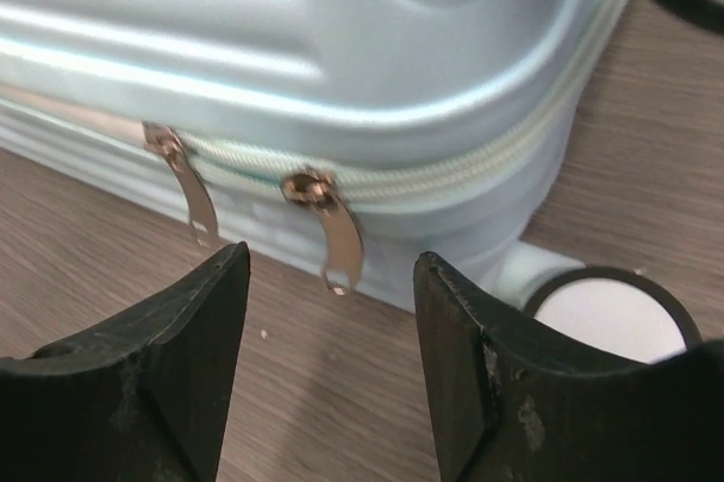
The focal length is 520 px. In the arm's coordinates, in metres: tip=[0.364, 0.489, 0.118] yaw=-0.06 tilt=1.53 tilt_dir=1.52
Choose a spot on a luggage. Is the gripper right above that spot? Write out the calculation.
Luggage: pixel (303, 83)
Going straight down, the gripper lands at: (328, 263)
Error right in the image ≈ 0.011 m, after correcting for the viewing angle (in raw pixels, the point is left of the landing spot)
Error up in the image ≈ 0.009 m
Image right, in the arm's axes = (cos(yaw), sin(yaw)) = (cos(-0.06), sin(-0.06)) = (0.998, -0.060)
Image up, in the arm's axes = (-sin(yaw), cos(yaw)) = (0.060, 0.998)
Move = error right × image right + error up × image up = 0.011 × (0.998, -0.060) + 0.009 × (0.060, 0.998) = (0.012, 0.008) m
Target = tip + move = (0.364, 0.489) + (0.012, 0.008) = (0.376, 0.497) m
Distance to move = √(0.012² + 0.008²) = 0.014 m
Lined up (within 0.02 m)? 0.014 < 0.02, so yes
